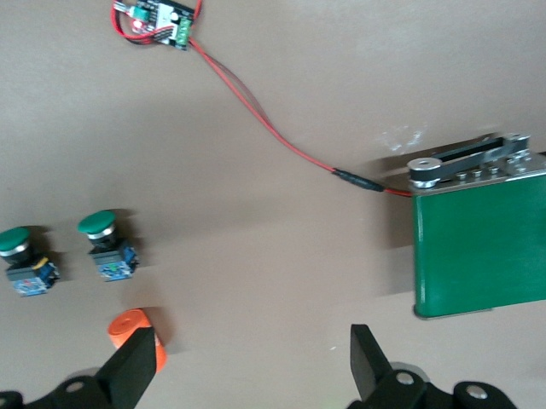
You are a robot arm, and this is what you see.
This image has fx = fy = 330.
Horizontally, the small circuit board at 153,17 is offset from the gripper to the left.
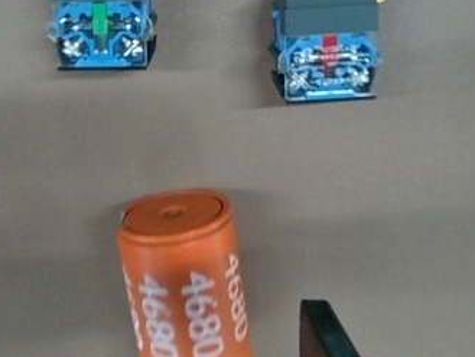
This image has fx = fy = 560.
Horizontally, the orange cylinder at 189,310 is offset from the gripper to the right.
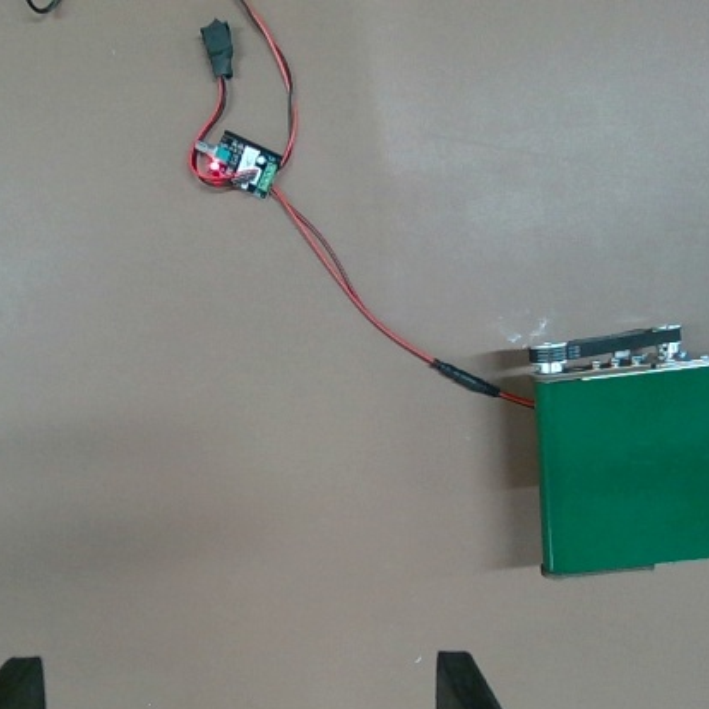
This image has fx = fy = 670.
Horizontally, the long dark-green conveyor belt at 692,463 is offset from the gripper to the right.
